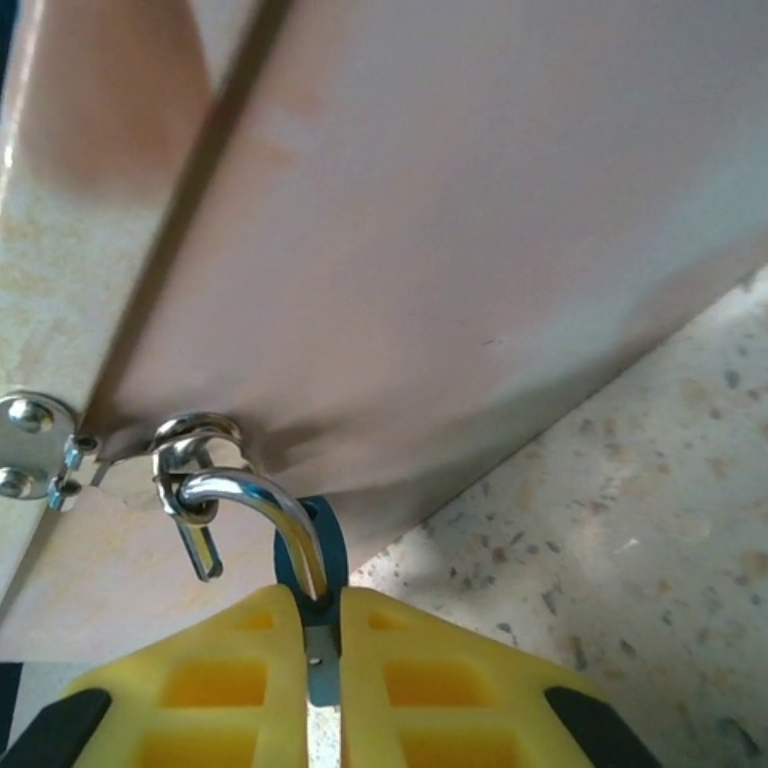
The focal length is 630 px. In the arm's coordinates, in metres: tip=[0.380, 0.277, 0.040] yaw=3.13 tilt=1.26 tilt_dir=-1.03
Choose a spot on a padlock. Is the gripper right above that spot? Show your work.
Padlock: pixel (311, 556)
Going straight down, the gripper lands at: (481, 634)
Error right in the picture ≈ 0.007 m (measured in the arm's xy plane; from this camera angle, the point appears left of the landing spot)
Error up in the picture ≈ 0.008 m
Picture right, in the arm's axes = (cos(yaw), sin(yaw)) = (cos(3.13), sin(3.13)) = (-1.000, 0.012)
Picture up, in the arm's axes = (-sin(yaw), cos(yaw)) = (-0.012, -1.000)
Move = error right × picture right + error up × picture up = 0.007 × (-1.000, 0.012) + 0.008 × (-0.012, -1.000) = (-0.007, -0.008) m
New position = tip + move = (0.380, 0.277) + (-0.007, -0.008) = (0.373, 0.269) m
Length of the move = √((-0.007)² + (-0.008)²) = 0.011 m
Lined up (within 0.02 m)? 0.011 < 0.02, so yes
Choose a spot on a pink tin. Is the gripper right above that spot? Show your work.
Pink tin: pixel (474, 240)
Going straight down, the gripper lands at: (481, 634)
Error right in the picture ≈ 0.047 m
Error up in the picture ≈ 0.036 m
Picture right, in the arm's axes = (cos(yaw), sin(yaw)) = (cos(3.13), sin(3.13)) = (-1.000, 0.012)
Picture up, in the arm's axes = (-sin(yaw), cos(yaw)) = (-0.012, -1.000)
Move = error right × picture right + error up × picture up = 0.047 × (-1.000, 0.012) + 0.036 × (-0.012, -1.000) = (-0.047, -0.035) m
New position = tip + move = (0.380, 0.277) + (-0.047, -0.035) = (0.333, 0.242) m
Length of the move = √((-0.047)² + (-0.035)²) = 0.059 m
Lined up (within 0.02 m)? 0.059 ≥ 0.02, so no
